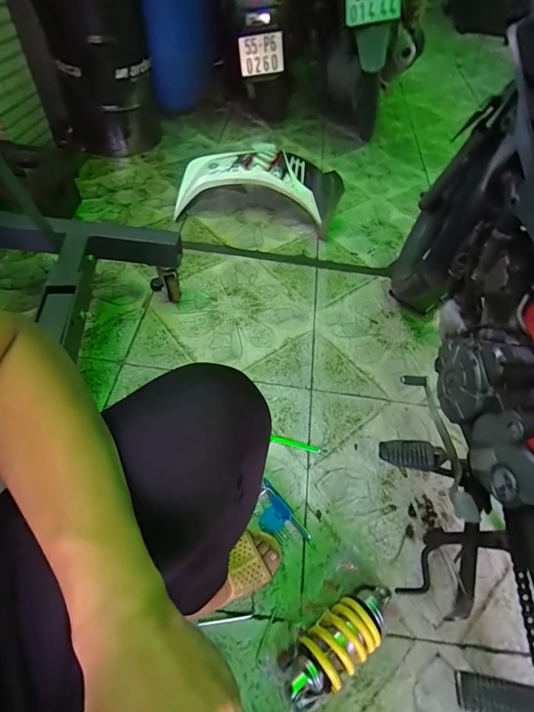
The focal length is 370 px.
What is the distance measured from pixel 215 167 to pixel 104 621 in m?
1.37

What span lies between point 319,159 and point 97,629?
6.109ft

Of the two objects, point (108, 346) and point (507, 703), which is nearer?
point (507, 703)

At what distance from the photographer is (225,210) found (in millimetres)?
1402

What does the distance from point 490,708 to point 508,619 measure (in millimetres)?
467

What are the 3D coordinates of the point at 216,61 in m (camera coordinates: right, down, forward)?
(-0.240, -1.406, 1.743)

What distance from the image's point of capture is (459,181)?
82.0cm

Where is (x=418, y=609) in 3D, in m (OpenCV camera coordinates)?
(0.284, 0.473, 0.683)

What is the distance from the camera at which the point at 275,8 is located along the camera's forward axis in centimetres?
133.6

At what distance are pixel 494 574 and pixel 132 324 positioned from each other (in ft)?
3.45

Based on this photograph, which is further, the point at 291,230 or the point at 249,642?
the point at 291,230

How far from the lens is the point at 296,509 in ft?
2.59

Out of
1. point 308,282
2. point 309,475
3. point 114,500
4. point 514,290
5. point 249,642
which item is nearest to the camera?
point 114,500

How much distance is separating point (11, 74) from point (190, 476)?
5.108ft

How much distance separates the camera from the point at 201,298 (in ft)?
3.74

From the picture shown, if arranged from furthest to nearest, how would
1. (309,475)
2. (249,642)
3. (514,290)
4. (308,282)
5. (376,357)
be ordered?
(308,282)
(376,357)
(309,475)
(249,642)
(514,290)

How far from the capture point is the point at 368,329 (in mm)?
1115

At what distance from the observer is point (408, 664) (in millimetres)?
649

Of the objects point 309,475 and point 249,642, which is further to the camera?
point 309,475

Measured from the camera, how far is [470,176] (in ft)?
2.54

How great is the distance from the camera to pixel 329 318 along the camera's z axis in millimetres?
1123

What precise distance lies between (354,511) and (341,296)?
2.185ft

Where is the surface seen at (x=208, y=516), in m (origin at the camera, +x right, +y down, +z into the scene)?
(-0.055, 0.150, 0.342)
